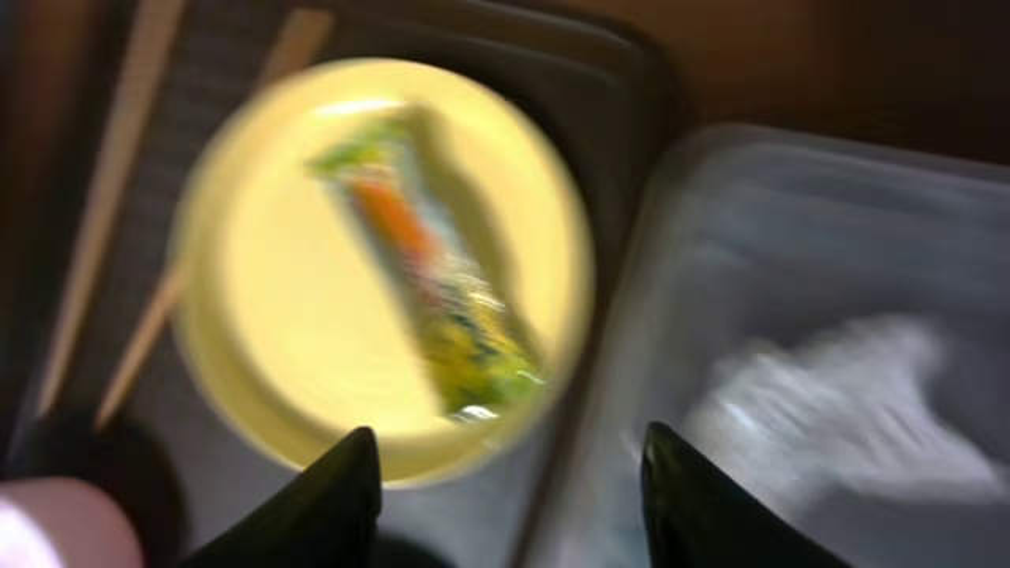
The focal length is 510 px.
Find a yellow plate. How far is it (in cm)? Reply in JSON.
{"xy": [295, 344], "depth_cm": 24.6}
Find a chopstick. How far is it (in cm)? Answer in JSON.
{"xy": [306, 29], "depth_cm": 25.0}
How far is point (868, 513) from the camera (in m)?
0.197
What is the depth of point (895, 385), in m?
0.197
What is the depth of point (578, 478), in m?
0.223
